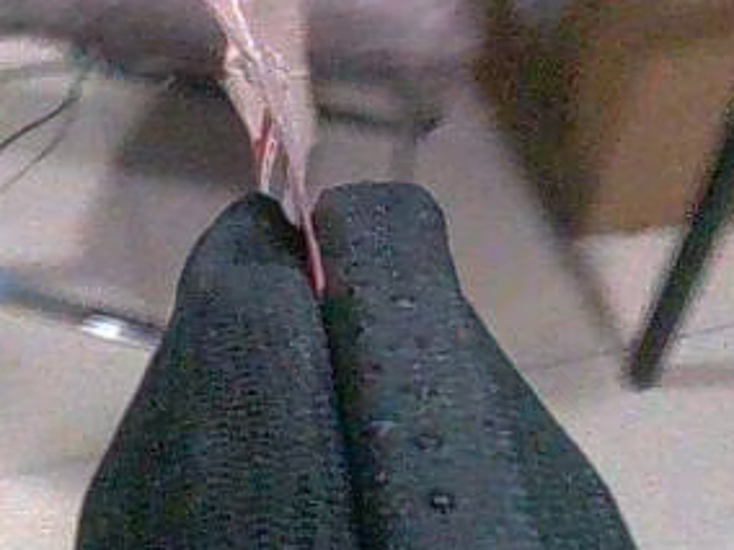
Input: Work out which of the thin pinkish wrapper scrap at (223, 9) and point (427, 396) is closer to the camera.
Output: point (427, 396)
Input: How far is the thin pinkish wrapper scrap at (223, 9) away from point (644, 21) in inches? Number only.
Output: 34.7
Input: For this image, is point (644, 21) less than 20 inches away from the camera? (yes/no)
Output: no
Input: Estimate how far from the lens point (239, 225) is. I need it in inches. Number only.
Output: 3.6
Input: Tell me how far into the scene point (492, 355) sits, measured from the camera. I need it in inches. Number only.
Output: 3.0
Input: Is it point (479, 481) or point (262, 256) that's farther from the camera?
Output: point (262, 256)
Input: camera to point (471, 442) distance pls
I need it in inches. Number only.
Output: 2.6
